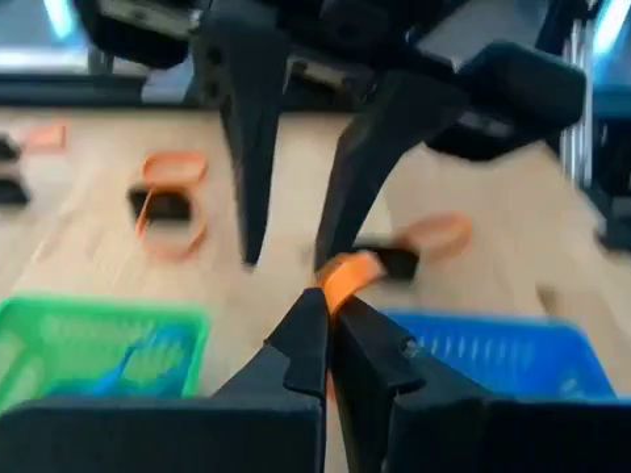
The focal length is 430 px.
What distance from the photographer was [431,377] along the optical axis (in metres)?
0.064

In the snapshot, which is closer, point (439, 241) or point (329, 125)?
point (439, 241)

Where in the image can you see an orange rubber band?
[351, 273]

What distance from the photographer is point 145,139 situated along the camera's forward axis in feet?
1.426

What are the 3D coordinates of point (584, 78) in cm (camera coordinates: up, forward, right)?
(5.7, 16.0, 9.6)

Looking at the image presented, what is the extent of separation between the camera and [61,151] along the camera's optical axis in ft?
1.347

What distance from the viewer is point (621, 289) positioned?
0.322 meters

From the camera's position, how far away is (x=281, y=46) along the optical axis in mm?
133

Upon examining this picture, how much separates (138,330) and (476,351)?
0.180 m

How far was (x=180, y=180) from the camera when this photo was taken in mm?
385

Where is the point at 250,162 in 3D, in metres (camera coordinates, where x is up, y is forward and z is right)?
(0.024, 0.139, -0.022)

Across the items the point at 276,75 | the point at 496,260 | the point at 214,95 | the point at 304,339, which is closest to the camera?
the point at 304,339

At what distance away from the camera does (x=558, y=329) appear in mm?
223

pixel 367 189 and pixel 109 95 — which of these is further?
pixel 109 95

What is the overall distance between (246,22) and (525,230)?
0.309 m

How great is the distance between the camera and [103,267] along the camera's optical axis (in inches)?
12.02

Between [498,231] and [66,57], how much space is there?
0.574 metres

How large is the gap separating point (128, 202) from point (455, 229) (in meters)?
0.278
